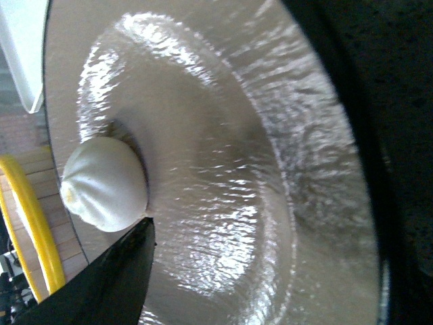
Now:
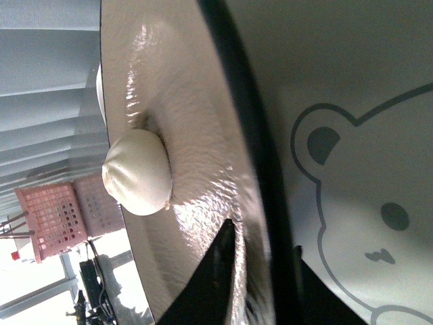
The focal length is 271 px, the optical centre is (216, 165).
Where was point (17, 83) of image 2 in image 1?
out of view
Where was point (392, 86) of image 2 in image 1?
out of view
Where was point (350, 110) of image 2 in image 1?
out of view
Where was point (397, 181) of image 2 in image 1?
out of view
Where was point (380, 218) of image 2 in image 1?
out of view
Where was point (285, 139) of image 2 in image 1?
out of view
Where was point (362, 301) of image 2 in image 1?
out of view
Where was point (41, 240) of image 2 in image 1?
out of view
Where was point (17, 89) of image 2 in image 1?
out of view
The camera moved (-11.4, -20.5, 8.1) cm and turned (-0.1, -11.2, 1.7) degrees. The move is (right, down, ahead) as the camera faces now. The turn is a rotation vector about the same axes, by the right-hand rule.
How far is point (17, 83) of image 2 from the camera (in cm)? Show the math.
Match in image 1: out of view, so can't triangulate
Depth ≈ 36.9 cm
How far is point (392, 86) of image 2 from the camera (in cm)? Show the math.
Match in image 1: out of view, so can't triangulate
Depth ≈ 8.6 cm
